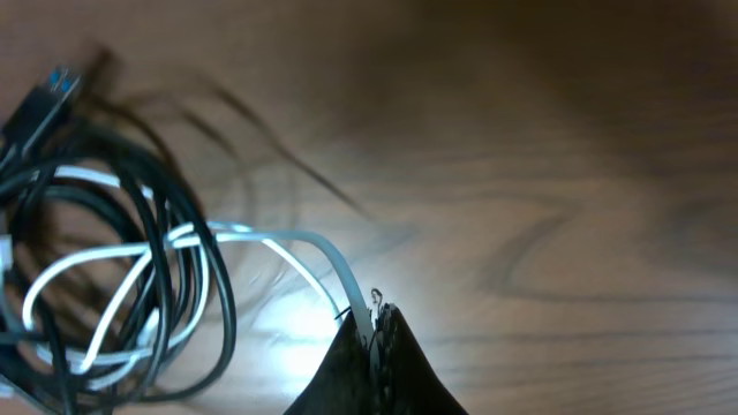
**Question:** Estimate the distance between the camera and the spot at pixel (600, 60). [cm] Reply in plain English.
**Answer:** It's roughly 19.0 centimeters from the lens.

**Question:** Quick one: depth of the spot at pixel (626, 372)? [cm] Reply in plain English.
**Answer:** Around 21.3 centimeters.

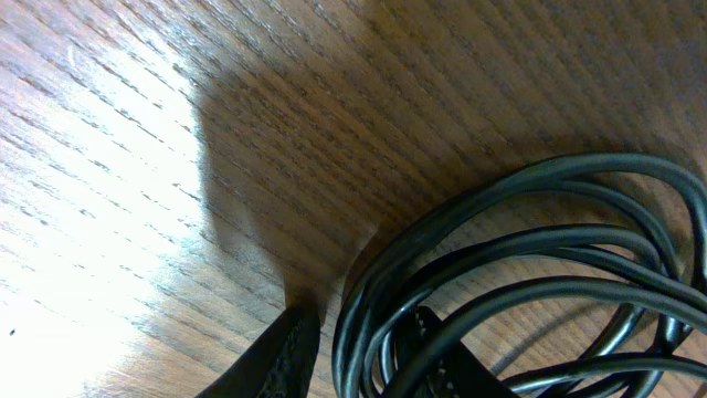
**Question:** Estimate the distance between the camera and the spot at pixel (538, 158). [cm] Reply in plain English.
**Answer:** It's roughly 7.9 centimeters from the lens.

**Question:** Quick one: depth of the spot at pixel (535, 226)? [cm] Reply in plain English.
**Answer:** Around 8.6 centimeters.

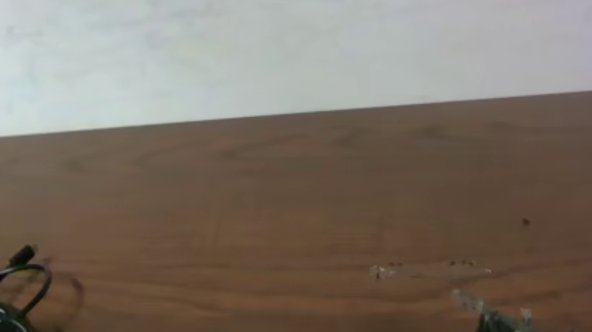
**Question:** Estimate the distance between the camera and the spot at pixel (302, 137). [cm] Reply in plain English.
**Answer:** It's roughly 54.3 centimeters from the lens.

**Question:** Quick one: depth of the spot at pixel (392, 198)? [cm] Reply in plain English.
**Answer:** Around 42.5 centimeters.

